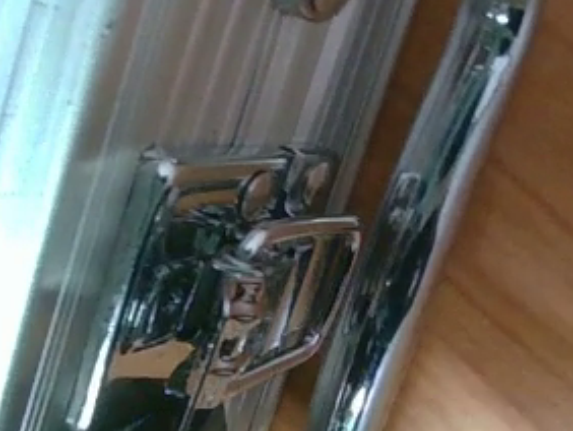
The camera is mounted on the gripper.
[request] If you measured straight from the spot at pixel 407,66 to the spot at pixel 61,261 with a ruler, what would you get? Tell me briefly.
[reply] distance from the spot at pixel 407,66 to the spot at pixel 61,261 is roughly 0.063 m
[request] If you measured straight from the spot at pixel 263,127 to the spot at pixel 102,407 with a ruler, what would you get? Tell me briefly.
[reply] distance from the spot at pixel 263,127 to the spot at pixel 102,407 is roughly 0.032 m
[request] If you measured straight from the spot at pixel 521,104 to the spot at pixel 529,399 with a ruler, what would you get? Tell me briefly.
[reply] distance from the spot at pixel 521,104 to the spot at pixel 529,399 is roughly 0.042 m
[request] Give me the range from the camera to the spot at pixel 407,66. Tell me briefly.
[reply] The spot at pixel 407,66 sits 0.116 m from the camera.
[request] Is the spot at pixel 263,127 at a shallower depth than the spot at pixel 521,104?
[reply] yes
